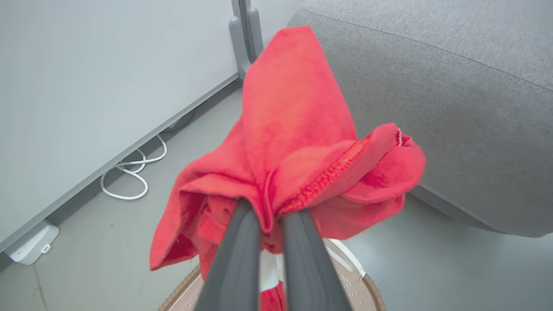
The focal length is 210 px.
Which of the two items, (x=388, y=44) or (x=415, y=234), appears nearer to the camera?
(x=388, y=44)

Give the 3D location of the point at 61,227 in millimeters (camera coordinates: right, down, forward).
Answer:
(-533, 198, 493)

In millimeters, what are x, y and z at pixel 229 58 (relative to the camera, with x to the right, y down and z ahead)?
(-144, -277, 644)

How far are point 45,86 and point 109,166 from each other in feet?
0.743

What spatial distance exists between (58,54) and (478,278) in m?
0.873

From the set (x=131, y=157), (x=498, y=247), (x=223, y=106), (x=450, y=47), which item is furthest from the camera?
(x=223, y=106)

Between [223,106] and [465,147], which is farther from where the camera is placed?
[223,106]

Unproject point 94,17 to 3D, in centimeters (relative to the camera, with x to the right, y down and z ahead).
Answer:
(-32.3, -23.4, 35.6)

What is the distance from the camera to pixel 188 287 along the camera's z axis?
28.4 cm

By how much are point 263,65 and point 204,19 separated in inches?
20.54

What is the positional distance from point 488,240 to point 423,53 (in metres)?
0.430

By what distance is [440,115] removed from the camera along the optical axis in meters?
0.286

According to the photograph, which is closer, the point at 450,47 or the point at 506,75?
the point at 506,75

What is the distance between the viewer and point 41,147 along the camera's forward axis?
0.384m

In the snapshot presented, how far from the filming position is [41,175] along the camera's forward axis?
15.90 inches

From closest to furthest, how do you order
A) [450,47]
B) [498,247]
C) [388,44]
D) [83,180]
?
[450,47], [388,44], [498,247], [83,180]

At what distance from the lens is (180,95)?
0.575m

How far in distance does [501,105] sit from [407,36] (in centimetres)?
14.4

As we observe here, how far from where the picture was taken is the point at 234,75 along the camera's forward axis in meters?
0.697

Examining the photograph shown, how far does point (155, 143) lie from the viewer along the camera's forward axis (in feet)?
2.074

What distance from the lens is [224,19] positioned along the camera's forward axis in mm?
564

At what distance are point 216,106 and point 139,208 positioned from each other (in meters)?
0.384

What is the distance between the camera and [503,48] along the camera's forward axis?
0.238m
